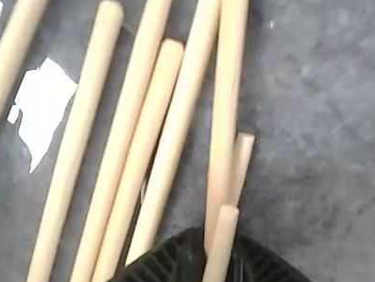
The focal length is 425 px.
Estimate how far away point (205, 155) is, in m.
0.11
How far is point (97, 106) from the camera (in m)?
0.10
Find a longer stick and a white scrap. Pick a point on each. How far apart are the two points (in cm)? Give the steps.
Longer stick: at (234, 60), depth ≈ 9.4 cm
White scrap: at (44, 102), depth ≈ 10.1 cm
Gap across the image ≈ 4.6 cm
Depth gap = 10.1 - 9.4 = 0.7 cm
Distance = √(gap across the image² + depth gap²) = √(4.6² + 0.7²) = 4.7 cm
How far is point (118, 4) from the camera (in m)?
0.09
